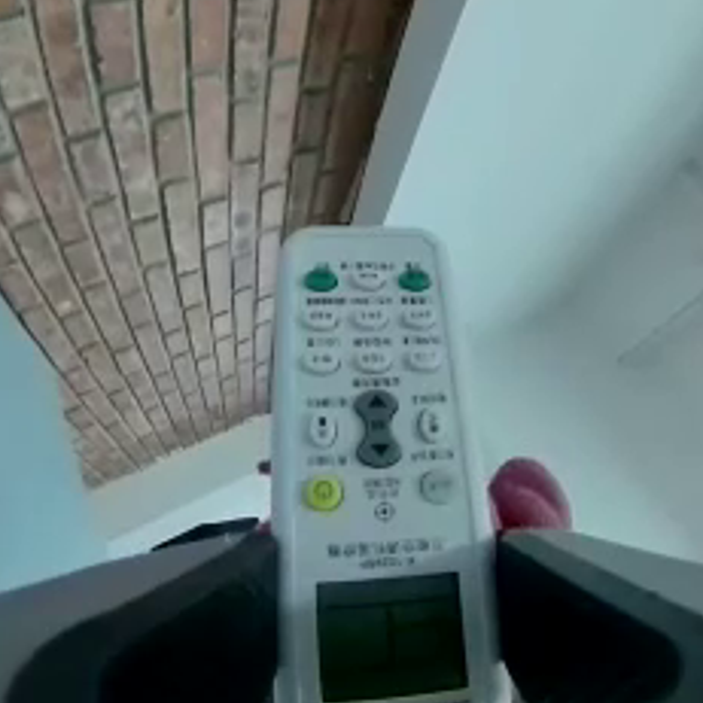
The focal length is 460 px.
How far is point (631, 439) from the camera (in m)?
2.325
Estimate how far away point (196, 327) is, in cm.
100.8
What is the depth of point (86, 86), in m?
0.462
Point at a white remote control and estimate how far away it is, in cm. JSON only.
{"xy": [391, 664], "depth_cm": 7.4}
